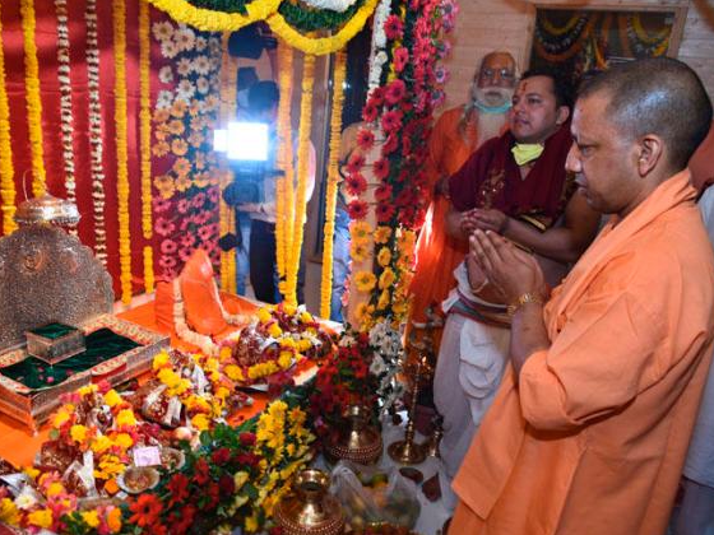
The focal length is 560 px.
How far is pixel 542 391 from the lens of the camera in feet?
4.71

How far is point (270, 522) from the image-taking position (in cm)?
260

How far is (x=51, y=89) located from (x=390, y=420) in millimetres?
3012

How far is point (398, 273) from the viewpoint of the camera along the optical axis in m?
3.98

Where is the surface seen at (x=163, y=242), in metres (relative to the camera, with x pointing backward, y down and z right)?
(-4.35, -0.20, -1.52)

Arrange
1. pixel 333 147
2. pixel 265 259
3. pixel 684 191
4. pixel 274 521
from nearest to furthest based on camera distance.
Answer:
pixel 684 191
pixel 274 521
pixel 333 147
pixel 265 259

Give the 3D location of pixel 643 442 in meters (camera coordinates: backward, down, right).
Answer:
(-1.59, 0.50, 0.81)

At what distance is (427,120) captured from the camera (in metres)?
3.90

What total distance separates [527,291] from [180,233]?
3394 mm

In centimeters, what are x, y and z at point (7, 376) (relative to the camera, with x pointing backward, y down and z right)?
(-285, 56, -181)

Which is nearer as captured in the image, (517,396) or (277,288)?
(517,396)

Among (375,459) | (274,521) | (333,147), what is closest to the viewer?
(274,521)

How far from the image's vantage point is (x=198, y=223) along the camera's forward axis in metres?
4.52

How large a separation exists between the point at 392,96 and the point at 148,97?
183 cm

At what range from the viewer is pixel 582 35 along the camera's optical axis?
16.1 ft

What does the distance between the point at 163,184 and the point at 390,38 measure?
202cm

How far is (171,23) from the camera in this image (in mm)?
3999

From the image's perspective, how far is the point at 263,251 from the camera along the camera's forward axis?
4751 millimetres

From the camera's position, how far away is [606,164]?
1.50 metres

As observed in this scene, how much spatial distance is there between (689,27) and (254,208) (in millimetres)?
3754

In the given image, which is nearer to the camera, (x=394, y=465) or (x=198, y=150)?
(x=394, y=465)

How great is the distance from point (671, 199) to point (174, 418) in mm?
2311

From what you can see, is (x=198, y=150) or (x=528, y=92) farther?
(x=198, y=150)
